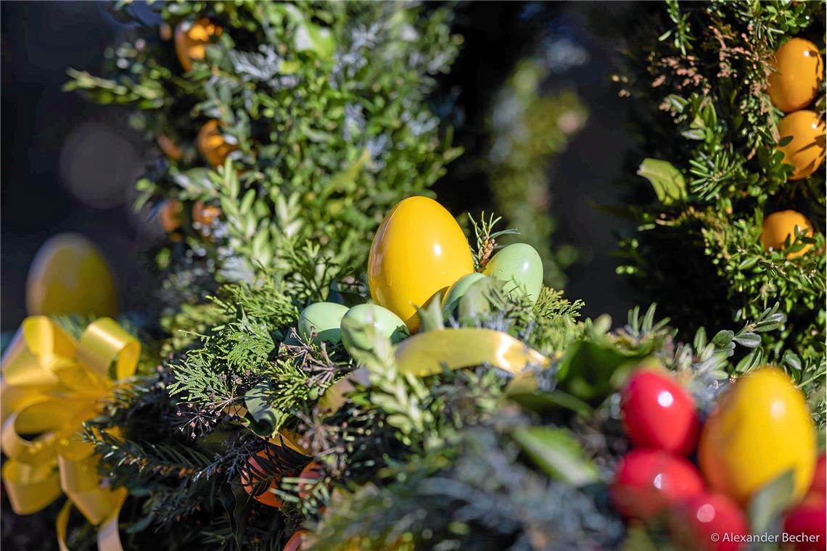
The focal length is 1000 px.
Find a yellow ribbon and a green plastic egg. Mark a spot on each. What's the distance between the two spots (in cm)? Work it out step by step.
Yellow ribbon: at (450, 357), depth ≈ 76.2 cm
Green plastic egg: at (378, 322), depth ≈ 85.8 cm
Offset across the image ≈ 6.3 cm
Depth offset = 85.8 − 76.2 = 9.6 cm
Distance = √(offset across the image² + depth offset²) = √(6.3² + 9.6²) = 11.5 cm
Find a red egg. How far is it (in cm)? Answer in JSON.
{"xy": [653, 482], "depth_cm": 64.5}
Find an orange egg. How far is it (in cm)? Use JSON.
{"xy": [256, 475], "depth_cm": 87.9}
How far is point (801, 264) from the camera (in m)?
1.03
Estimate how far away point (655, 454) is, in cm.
66.5
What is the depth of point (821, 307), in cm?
106.4
